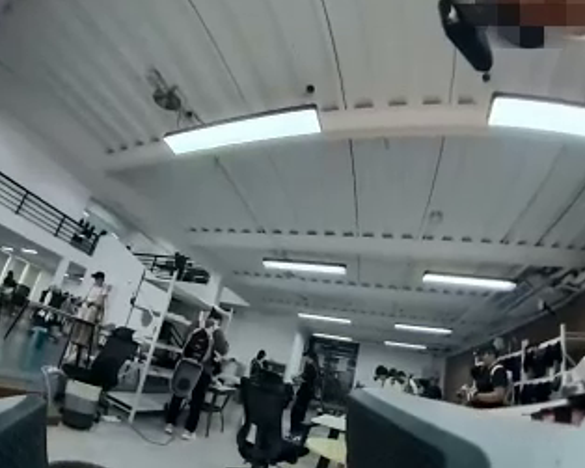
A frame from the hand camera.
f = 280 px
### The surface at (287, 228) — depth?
roughly 3.78 m

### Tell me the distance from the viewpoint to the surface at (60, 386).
roughly 2.09 m

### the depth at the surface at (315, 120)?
roughly 1.71 m

